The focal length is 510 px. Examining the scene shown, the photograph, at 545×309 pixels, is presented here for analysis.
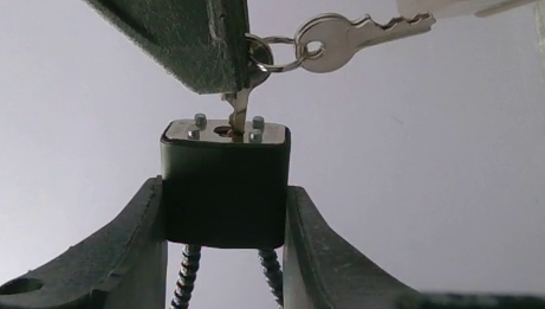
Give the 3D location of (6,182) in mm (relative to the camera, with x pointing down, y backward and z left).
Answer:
(41, -731, 388)

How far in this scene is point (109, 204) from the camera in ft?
2.434

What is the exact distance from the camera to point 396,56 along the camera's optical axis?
0.731 meters

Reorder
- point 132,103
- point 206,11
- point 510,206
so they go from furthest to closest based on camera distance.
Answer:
point 510,206 → point 132,103 → point 206,11

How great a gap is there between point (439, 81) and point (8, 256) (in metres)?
0.686

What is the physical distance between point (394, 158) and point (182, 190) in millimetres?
655

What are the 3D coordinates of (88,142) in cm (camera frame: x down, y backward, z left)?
(-1.7, -72.4, 26.5)

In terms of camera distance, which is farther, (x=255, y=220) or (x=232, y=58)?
(x=255, y=220)

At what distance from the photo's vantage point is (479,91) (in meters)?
0.742

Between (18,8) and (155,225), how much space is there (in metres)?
0.698

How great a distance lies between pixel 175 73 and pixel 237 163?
2.8 cm

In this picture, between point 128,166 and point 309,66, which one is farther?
point 128,166

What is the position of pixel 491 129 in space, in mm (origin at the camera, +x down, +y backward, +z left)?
(-37, -752, -318)

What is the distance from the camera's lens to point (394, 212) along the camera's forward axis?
2.524 feet

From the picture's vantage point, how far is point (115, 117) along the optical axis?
0.718m

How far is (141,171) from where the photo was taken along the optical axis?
0.734m

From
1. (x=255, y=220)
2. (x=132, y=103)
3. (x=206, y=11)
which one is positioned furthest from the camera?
(x=132, y=103)

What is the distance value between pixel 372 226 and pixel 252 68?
26.99 inches

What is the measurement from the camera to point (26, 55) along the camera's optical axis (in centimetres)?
69.8

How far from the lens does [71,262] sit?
8.5cm

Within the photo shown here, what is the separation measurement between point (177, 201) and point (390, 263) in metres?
0.696

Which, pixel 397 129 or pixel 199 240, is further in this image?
pixel 397 129

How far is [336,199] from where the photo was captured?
0.763m
